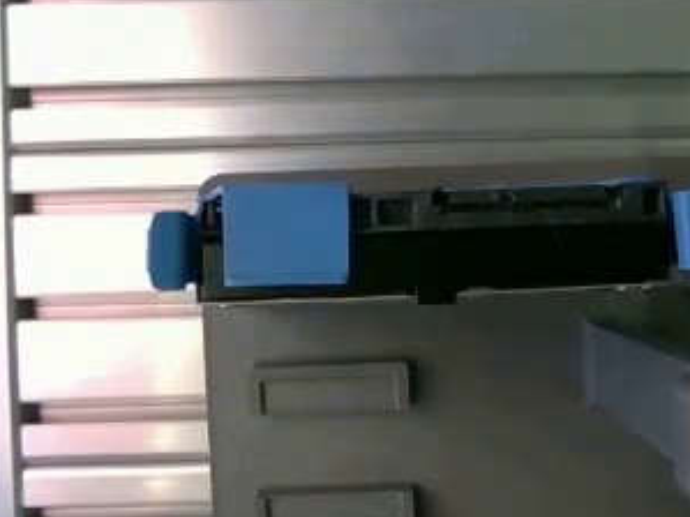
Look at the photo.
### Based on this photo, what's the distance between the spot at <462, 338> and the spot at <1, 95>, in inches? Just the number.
8

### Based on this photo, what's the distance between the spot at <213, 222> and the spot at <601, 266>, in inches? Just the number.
3

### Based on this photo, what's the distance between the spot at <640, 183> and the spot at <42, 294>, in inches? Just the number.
9

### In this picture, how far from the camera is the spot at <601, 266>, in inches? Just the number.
7

